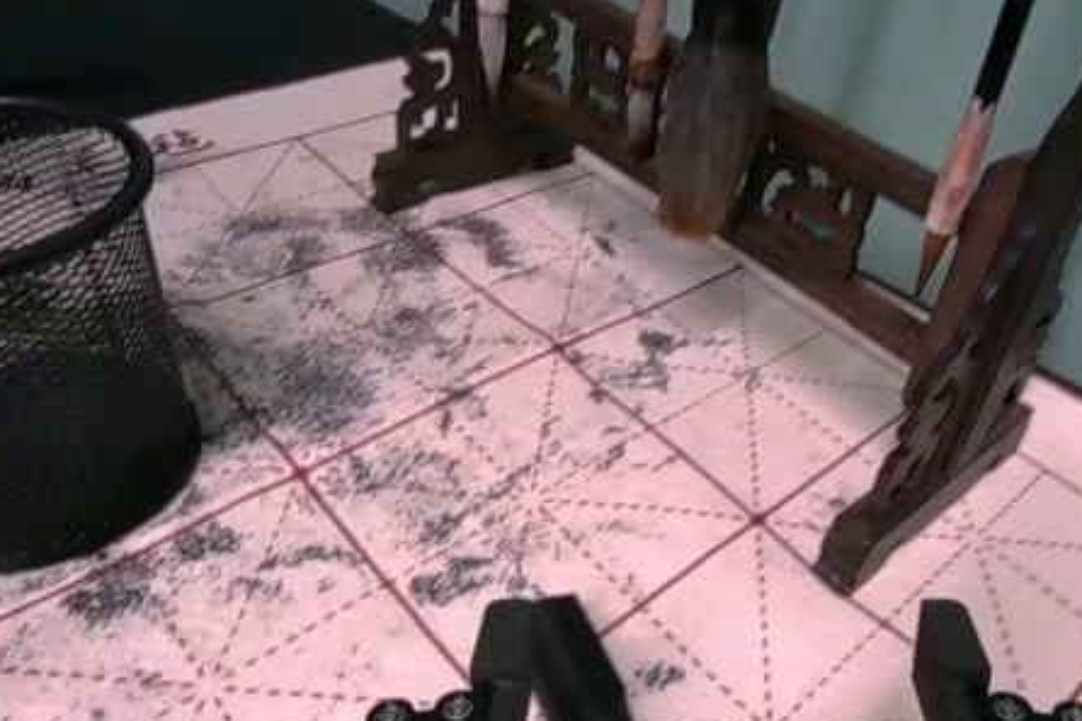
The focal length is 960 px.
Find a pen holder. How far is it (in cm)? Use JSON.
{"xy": [20, 331], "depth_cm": 21.9}
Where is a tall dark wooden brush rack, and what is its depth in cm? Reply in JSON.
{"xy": [981, 350], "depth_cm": 26.1}
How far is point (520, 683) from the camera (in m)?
0.144
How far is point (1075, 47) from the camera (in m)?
0.345
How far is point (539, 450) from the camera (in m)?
0.314
